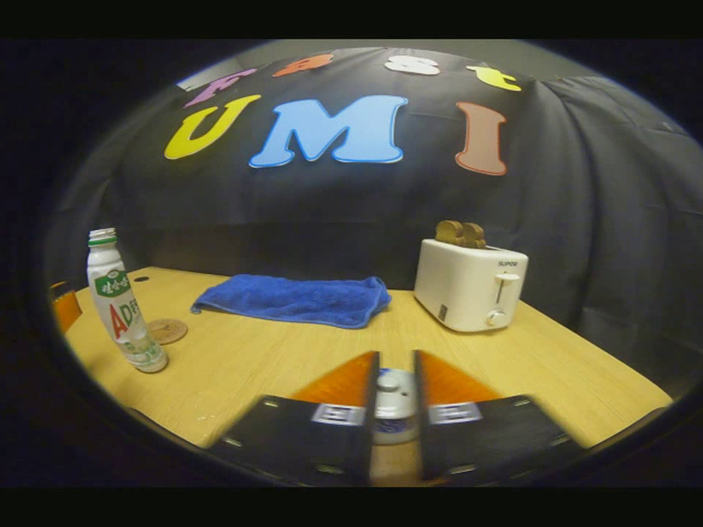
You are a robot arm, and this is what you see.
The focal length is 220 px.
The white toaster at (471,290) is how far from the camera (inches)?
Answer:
11 in
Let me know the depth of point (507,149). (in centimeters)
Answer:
37 cm
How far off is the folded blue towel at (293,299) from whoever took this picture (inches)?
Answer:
15 in
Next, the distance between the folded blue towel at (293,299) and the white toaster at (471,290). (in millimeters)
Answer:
297 mm
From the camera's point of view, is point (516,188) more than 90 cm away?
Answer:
nope
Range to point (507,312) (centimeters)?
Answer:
29 cm
